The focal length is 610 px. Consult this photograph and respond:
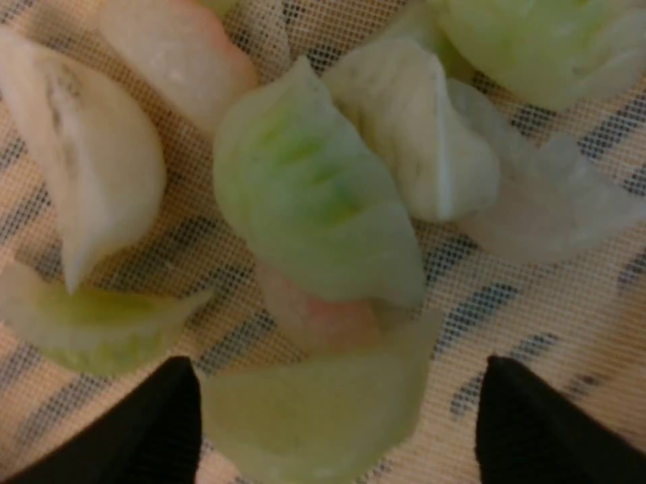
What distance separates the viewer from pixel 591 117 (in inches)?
5.73

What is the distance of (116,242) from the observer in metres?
0.134

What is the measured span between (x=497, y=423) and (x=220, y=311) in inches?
2.72

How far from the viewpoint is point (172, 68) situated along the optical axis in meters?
0.133

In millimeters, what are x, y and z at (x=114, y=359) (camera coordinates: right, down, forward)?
(-45, 25, 131)

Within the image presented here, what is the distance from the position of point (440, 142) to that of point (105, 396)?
0.099 metres

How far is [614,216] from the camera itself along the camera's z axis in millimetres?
141

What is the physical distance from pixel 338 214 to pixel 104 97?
0.060 meters

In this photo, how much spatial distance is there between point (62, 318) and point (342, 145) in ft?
0.235

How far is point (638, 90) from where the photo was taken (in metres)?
0.145

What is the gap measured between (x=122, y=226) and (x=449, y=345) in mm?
81

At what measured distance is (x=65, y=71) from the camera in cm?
13.0

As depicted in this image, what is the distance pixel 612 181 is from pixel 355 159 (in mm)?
71

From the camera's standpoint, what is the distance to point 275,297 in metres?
0.137

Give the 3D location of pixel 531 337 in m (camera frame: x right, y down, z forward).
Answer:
(0.050, 0.023, 0.147)

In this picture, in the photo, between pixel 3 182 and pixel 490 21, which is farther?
pixel 3 182

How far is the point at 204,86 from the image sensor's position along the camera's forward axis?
131mm

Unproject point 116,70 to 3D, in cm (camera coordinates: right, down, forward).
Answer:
(-5.0, -4.1, 14.7)

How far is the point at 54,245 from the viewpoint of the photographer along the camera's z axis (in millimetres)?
147
